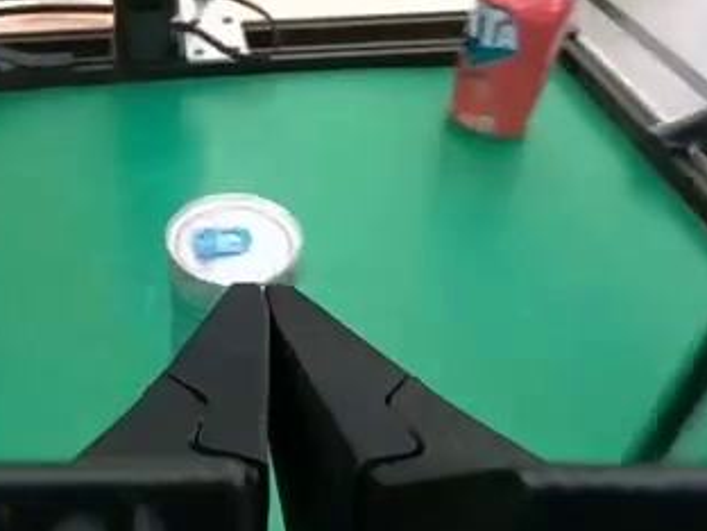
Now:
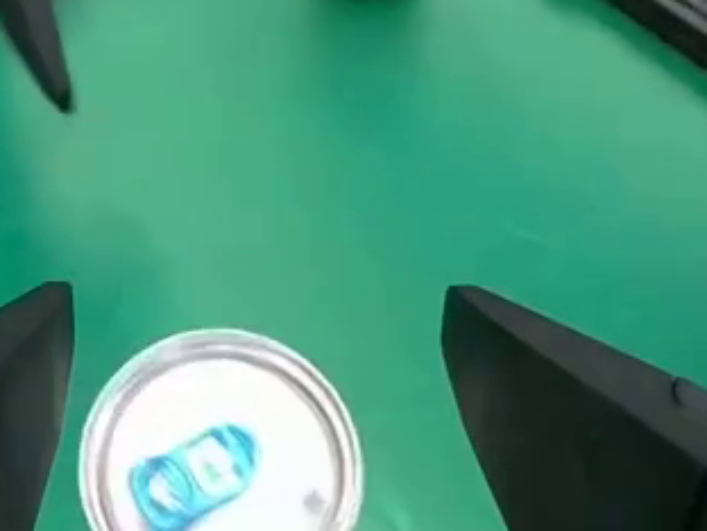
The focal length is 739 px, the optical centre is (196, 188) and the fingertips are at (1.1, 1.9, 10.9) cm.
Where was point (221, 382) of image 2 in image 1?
[244, 217]
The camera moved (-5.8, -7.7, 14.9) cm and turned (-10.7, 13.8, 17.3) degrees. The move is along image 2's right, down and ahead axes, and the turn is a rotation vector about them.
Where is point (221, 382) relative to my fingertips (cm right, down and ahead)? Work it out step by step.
Same point in image 1: (244, 217)
Lens distortion: small
Corrected for the turn = (244, 217) rotated by (10.7, -13.8, -17.3) degrees = (52, 90)
Shift in y = 90 - 382 = -292 px
Pixels from centre = 90 - 188 = -98 px
Depth = (focal length * move down - pixels from centre * move ahead) / shift = (739 * (-7.7) - (-98) * 14.9) / (-292) = (-5690.3 - (-1460.2)) / (-292) = -4230.1 / (-292) = 14.5 cm
Right of the camera = (x - centre x) * depth / focal length = (221 - 196) * 14.5 / 739 = 0.5 cm
Down from the camera = (y - centre y) * depth / focal length = (382 - 188) * 14.5 / 739 = 3.8 cm
Offset = (right, down, depth) - fingertips = (0.5, 3.8, 14.5) - (1.1, 1.9, 10.9) = (-0.6, 1.9, 3.6) cm
If I closed now, would that point be between the fingertips? no
